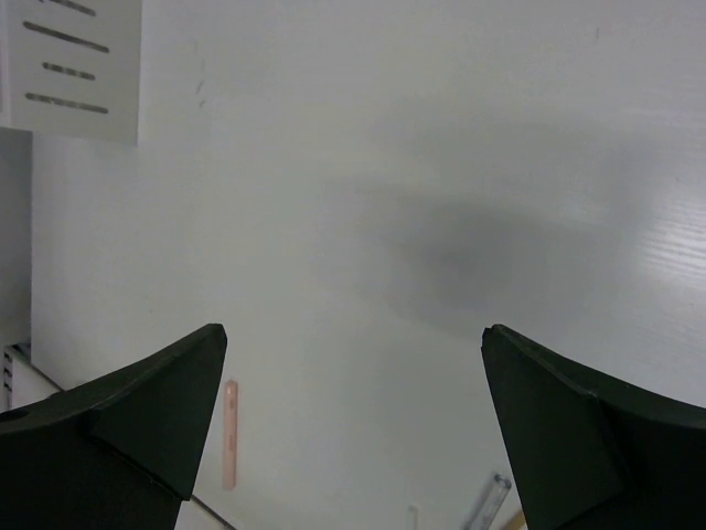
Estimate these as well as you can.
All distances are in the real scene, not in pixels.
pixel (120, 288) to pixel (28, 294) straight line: 35.1 cm
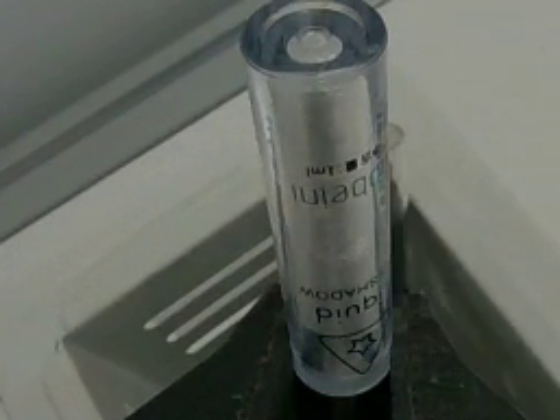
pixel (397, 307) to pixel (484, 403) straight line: 4.1 cm
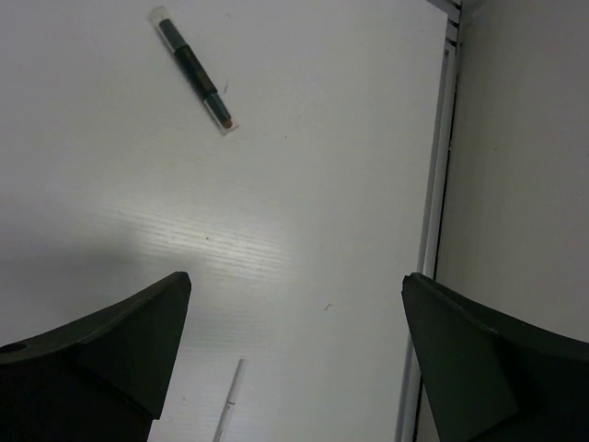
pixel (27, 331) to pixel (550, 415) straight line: 33.3 cm
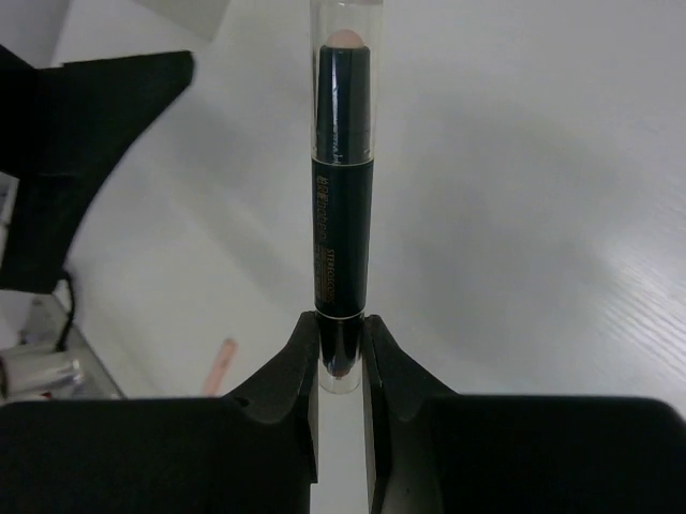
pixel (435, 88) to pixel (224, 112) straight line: 21.5 cm
